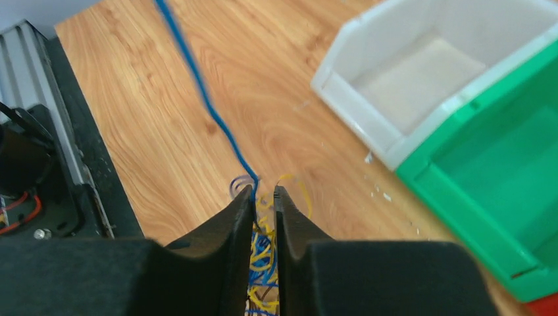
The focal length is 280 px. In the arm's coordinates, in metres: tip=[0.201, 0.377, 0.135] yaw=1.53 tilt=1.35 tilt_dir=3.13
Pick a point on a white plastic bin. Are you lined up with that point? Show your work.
White plastic bin: pixel (419, 54)
Going straight down, the gripper lands at: (288, 239)
Error right in the image ≈ 0.154 m
Error up in the image ≈ 0.201 m
Image right, in the arm's axes = (cos(yaw), sin(yaw)) = (cos(1.53), sin(1.53)) = (0.041, 0.999)
Image up, in the arm's axes = (-sin(yaw), cos(yaw)) = (-0.999, 0.041)
Move = error right × image right + error up × image up = 0.154 × (0.041, 0.999) + 0.201 × (-0.999, 0.041) = (-0.194, 0.162) m
Goal = tip + move = (0.201, 0.377) + (-0.194, 0.162) = (0.007, 0.539) m
Distance to move = √((-0.194)² + 0.162²) = 0.253 m
Lined up (within 0.02 m)? 0.253 ≥ 0.02, so no
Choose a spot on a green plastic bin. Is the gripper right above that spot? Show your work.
Green plastic bin: pixel (479, 171)
Going straight down, the gripper lands at: (288, 239)
Error right in the image ≈ 0.174 m
Error up in the image ≈ 0.054 m
Image right, in the arm's axes = (cos(yaw), sin(yaw)) = (cos(1.53), sin(1.53)) = (0.041, 0.999)
Image up, in the arm's axes = (-sin(yaw), cos(yaw)) = (-0.999, 0.041)
Move = error right × image right + error up × image up = 0.174 × (0.041, 0.999) + 0.054 × (-0.999, 0.041) = (-0.047, 0.176) m
Goal = tip + move = (0.201, 0.377) + (-0.047, 0.176) = (0.154, 0.553) m
Distance to move = √((-0.047)² + 0.176²) = 0.182 m
Lined up (within 0.02 m)? 0.182 ≥ 0.02, so no
